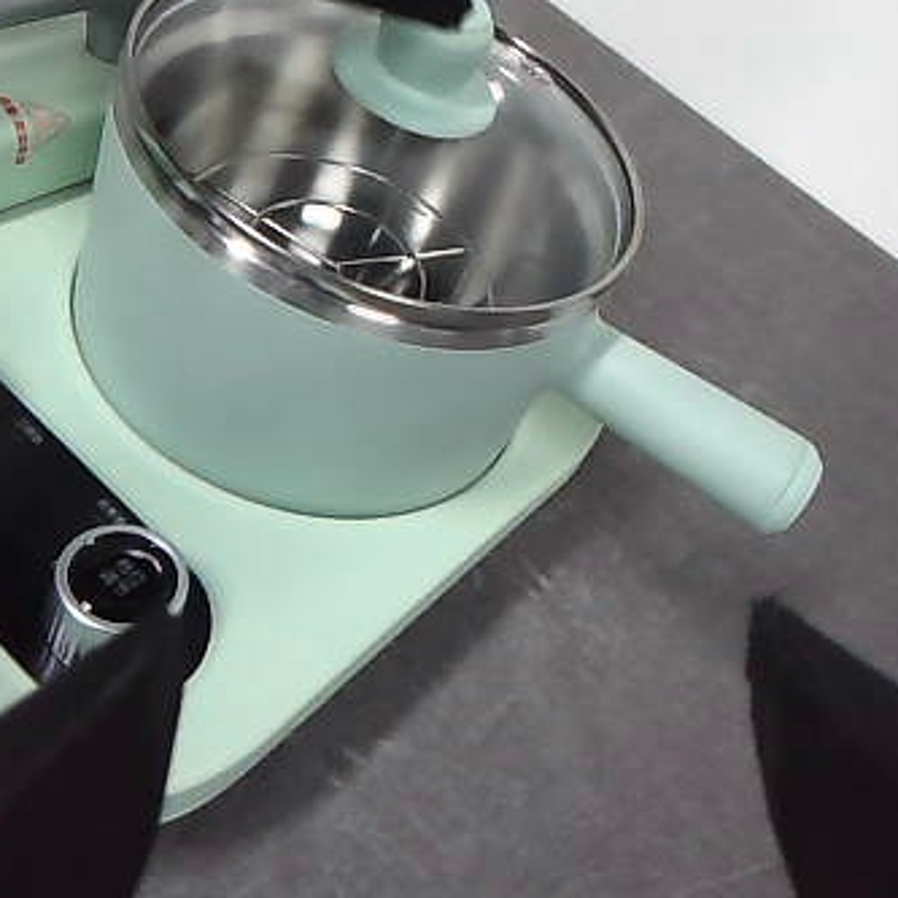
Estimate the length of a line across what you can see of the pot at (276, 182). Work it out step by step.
True size: about 14.4 cm
Opposite edges: (433, 500), (488, 18)
Size in the image = sqrt((488 - 433)^2 + (500 - 18)^2) = 485 px
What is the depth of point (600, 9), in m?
0.775
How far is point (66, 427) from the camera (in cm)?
34.9
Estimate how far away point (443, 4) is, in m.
0.280
